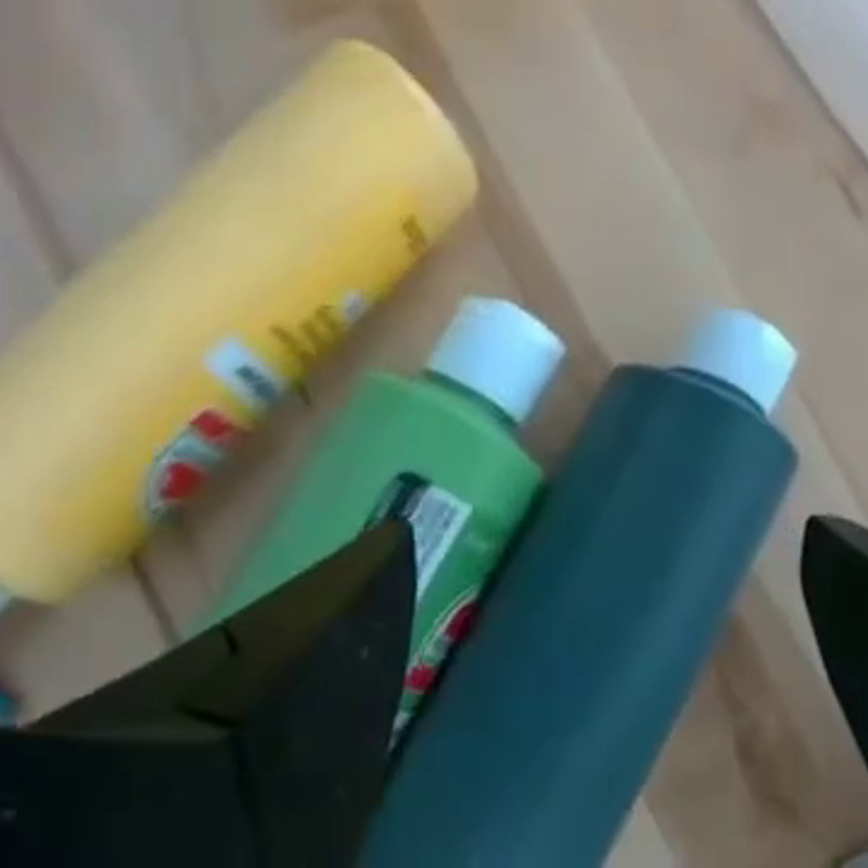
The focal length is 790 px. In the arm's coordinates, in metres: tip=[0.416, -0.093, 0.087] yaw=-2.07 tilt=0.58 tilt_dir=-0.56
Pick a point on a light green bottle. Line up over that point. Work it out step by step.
Light green bottle: pixel (420, 459)
Where the gripper would land: (595, 573)
Offset right in the image ≈ -0.036 m
Offset up in the image ≈ 0.022 m
Image right, in the arm's axes = (cos(yaw), sin(yaw)) = (cos(-2.07), sin(-2.07)) = (-0.479, -0.878)
Image up, in the arm's axes = (-sin(yaw), cos(yaw)) = (0.878, -0.479)
Move = offset right × image right + offset up × image up = -0.036 × (-0.479, -0.878) + 0.022 × (0.878, -0.479) = (0.037, 0.021) m
New position = tip + move = (0.416, -0.093) + (0.037, 0.021) = (0.453, -0.072) m
Length of the move = √(0.037² + 0.021²) = 0.043 m
Already lined up (within 0.02 m)? 0.043 ≥ 0.02, so no
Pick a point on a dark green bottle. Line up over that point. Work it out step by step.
Dark green bottle: pixel (553, 707)
Where the gripper would land: (595, 573)
Offset right in the image ≈ -0.008 m
Offset up in the image ≈ -0.026 m
Image right, in the arm's axes = (cos(yaw), sin(yaw)) = (cos(-2.07), sin(-2.07)) = (-0.479, -0.878)
Image up, in the arm's axes = (-sin(yaw), cos(yaw)) = (0.878, -0.479)
Move = offset right × image right + offset up × image up = -0.008 × (-0.479, -0.878) + (-0.026) × (0.878, -0.479) = (-0.019, 0.019) m
New position = tip + move = (0.416, -0.093) + (-0.019, 0.019) = (0.397, -0.074) m
Length of the move = √((-0.019)² + 0.019²) = 0.027 m
Already lined up (within 0.02 m)? 0.027 ≥ 0.02, so no
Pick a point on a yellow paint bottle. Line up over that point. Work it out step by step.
Yellow paint bottle: pixel (78, 442)
Where the gripper would land: (595, 573)
Offset right in the image ≈ -0.103 m
Offset up in the image ≈ 0.025 m
Image right, in the arm's axes = (cos(yaw), sin(yaw)) = (cos(-2.07), sin(-2.07)) = (-0.479, -0.878)
Image up, in the arm's axes = (-sin(yaw), cos(yaw)) = (0.878, -0.479)
Move = offset right × image right + offset up × image up = -0.103 × (-0.479, -0.878) + 0.025 × (0.878, -0.479) = (0.071, 0.078) m
New position = tip + move = (0.416, -0.093) + (0.071, 0.078) = (0.487, -0.015) m
Length of the move = √(0.071² + 0.078²) = 0.105 m
Already lined up (within 0.02 m)? 0.105 ≥ 0.02, so no
